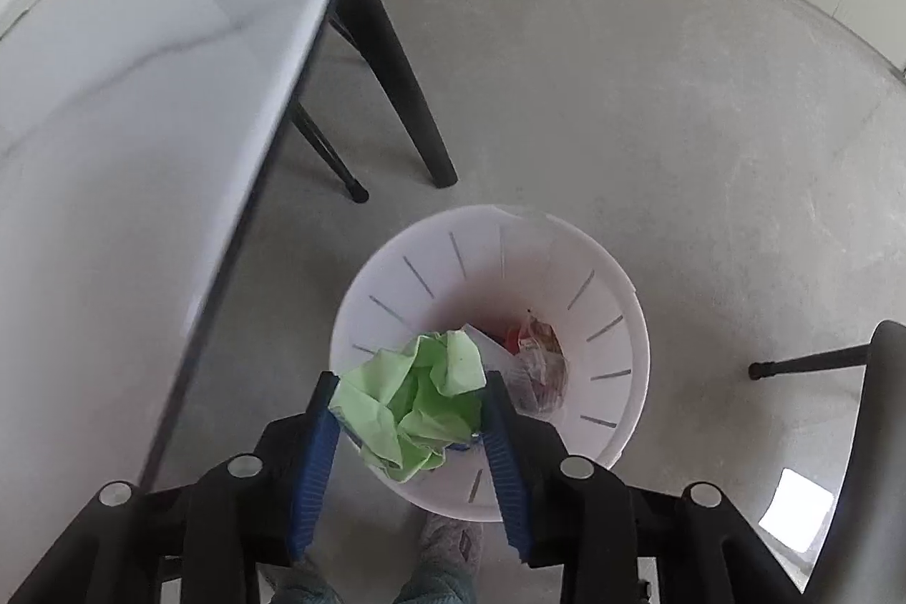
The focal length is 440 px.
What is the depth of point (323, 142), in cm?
82.2
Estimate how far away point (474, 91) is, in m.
1.030
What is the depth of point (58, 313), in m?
0.155
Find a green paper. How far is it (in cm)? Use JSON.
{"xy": [410, 402], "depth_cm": 11.3}
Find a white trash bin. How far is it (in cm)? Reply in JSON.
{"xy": [481, 266], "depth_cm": 44.4}
